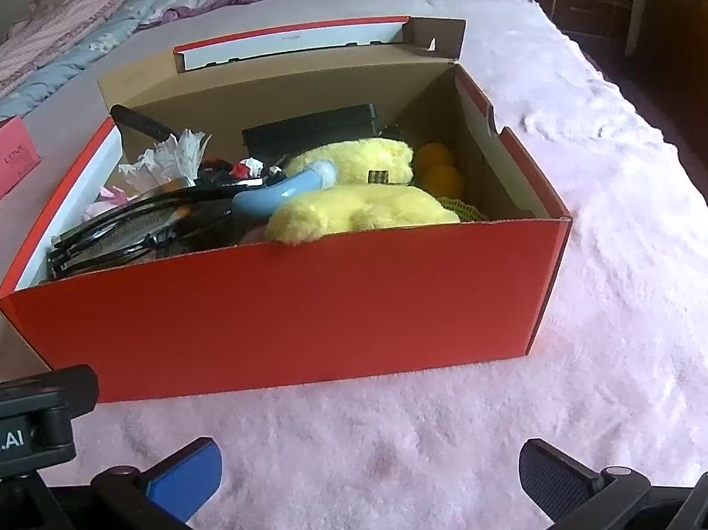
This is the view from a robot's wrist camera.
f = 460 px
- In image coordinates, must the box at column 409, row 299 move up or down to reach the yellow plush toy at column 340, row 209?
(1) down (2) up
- 2
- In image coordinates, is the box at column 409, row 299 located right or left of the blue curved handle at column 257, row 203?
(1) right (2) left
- 1
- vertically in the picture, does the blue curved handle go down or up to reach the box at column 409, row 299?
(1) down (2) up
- 1
